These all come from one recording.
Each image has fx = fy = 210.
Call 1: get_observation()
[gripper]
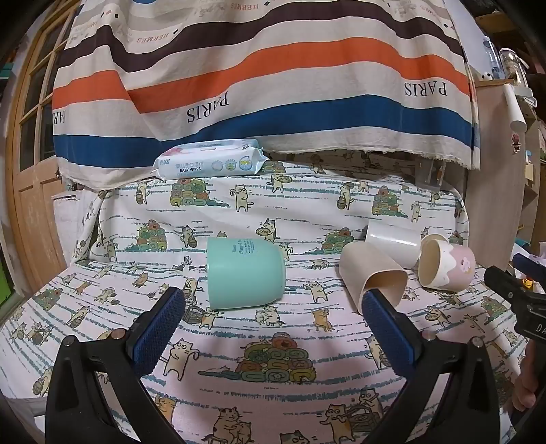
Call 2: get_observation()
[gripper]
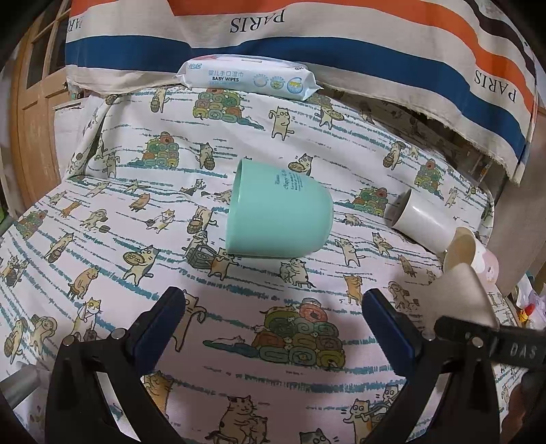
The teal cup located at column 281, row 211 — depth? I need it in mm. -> 166 mm.
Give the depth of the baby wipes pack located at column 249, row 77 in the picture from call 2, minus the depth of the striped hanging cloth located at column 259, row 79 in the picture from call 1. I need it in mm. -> -111 mm.
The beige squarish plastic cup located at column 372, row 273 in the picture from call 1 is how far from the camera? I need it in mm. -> 221 mm.
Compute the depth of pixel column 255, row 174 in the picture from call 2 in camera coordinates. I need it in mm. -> 164 mm.
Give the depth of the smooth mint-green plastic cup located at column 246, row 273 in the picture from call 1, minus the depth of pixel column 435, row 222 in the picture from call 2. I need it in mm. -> -54 mm.
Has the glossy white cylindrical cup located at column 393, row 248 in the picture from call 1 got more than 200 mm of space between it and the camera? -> Yes.
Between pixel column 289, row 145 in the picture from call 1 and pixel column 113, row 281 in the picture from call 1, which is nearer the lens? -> Pixel column 113, row 281 in the picture from call 1.
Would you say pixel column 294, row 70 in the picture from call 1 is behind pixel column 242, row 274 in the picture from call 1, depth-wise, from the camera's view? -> Yes.
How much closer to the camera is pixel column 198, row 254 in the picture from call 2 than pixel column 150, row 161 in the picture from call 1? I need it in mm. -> 189 mm.
